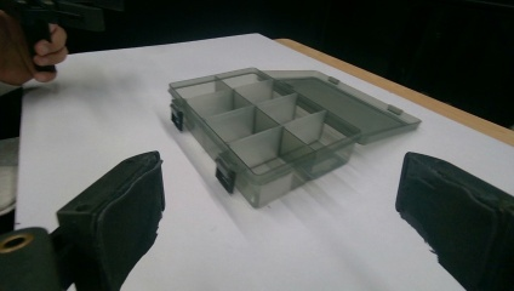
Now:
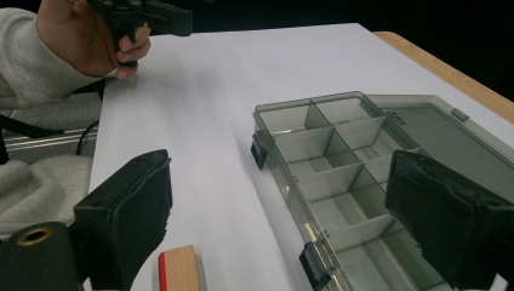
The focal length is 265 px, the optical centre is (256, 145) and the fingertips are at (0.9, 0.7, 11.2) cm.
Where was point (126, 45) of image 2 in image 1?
[43, 49]
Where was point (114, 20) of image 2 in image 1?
[29, 17]
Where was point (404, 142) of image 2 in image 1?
[294, 97]
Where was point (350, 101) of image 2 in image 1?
[249, 76]
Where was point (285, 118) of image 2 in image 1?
[197, 91]
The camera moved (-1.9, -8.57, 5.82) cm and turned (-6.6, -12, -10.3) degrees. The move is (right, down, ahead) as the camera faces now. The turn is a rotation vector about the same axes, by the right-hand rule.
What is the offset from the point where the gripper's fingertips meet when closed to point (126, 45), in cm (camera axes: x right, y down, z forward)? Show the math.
In image 1: (43, 49)
Lens distortion: small
With the camera's turn undone = (43, 49) rotated by (6.6, 12, 10.3) degrees = (134, -2)
Disparity in y = -2 − 45 = -47 px
Pixels from centre = -2 − 145 = -147 px
Depth = (focal length × move down − pixels from centre × move ahead) / disparity = (265 × (-8.57) − (-147) × 5.82) / (-47) = (-2271.05 − (-855.54)) / (-47) = -1415.51 / (-47) = 30.1 cm
Right of the camera ≈ -14.9 cm
Down from the camera ≈ -11.4 cm
From the fingertips = (right, down, depth) − fingertips = (-14.9, -11.4, 30.1) − (0.9, 0.7, 11.2) = (-15.8, -12.1, 18.9) cm
Would the fingertips close on that exact spot? no
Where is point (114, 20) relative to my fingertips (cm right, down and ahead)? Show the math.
In image 1: (29, 17)
Lens distortion: small
With the camera's turn undone = (29, 17) rotated by (6.6, 12, 10.3) degrees = (126, -35)
Disparity in y = -35 − 20 = -55 px
Pixels from centre = -35 − 145 = -180 px
Depth = (focal length × move down − pixels from centre × move ahead) / disparity = (265 × (-8.57) − (-180) × 5.82) / (-55) = (-2271.05 − (-1047.6)) / (-55) = -1223.45 / (-55) = 22.2 cm
Right of the camera ≈ -12.1 cm
Down from the camera ≈ -10.6 cm
From the fingertips = (right, down, depth) − fingertips = (-12.1, -10.6, 22.2) − (0.9, 0.7, 11.2) = (-13.0, -11.3, 11.0) cm
Would the fingertips close on that exact spot? no
